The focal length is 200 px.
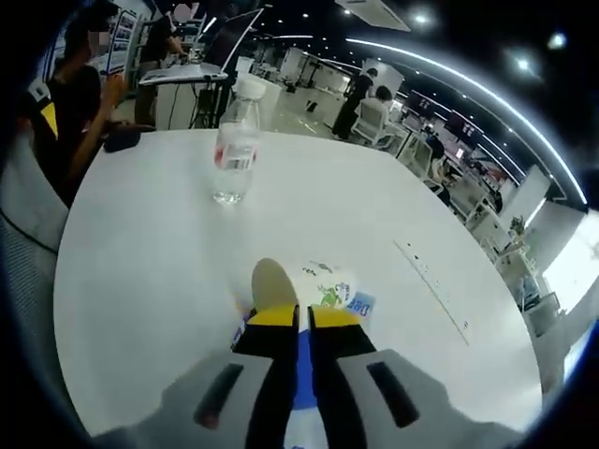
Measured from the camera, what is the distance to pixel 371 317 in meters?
0.226

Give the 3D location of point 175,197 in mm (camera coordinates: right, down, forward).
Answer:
(-192, -33, 251)

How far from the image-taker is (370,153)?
777 mm

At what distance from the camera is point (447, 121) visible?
2.132m

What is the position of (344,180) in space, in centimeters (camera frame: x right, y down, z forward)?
(10.4, -10.0, 48.1)

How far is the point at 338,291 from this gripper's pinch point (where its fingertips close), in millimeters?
36

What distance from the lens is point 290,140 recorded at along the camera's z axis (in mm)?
549

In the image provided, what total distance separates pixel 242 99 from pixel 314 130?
3555 millimetres

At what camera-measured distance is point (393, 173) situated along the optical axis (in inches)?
27.43

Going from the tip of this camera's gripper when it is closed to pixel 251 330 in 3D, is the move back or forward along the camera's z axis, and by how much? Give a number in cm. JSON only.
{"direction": "back", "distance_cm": 5.2}

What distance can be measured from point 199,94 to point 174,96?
26.7 cm

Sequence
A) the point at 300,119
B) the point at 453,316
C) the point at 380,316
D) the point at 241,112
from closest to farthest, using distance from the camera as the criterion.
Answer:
the point at 241,112 → the point at 380,316 → the point at 453,316 → the point at 300,119

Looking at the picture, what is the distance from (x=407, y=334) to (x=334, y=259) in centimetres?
16.0

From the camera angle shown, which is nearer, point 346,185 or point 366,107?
point 346,185

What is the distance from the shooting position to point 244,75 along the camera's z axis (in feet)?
6.125

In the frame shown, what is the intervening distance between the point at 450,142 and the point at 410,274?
3097 mm

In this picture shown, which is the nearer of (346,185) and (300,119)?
(346,185)

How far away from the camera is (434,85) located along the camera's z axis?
346.0 centimetres

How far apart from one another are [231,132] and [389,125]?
286.3cm

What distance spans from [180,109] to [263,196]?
165.8cm

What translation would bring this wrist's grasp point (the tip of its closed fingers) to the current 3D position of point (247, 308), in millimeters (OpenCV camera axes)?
(-70, 37, 59)

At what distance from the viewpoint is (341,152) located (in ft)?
2.057

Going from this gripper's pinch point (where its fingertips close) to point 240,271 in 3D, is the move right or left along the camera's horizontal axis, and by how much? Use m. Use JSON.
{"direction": "left", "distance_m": 0.084}

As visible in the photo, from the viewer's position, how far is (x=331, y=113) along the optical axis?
3.922m

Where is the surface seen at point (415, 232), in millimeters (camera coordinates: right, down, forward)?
(272, 31, 427)

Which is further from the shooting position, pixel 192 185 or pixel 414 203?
pixel 414 203

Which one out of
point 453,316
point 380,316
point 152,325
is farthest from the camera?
point 453,316
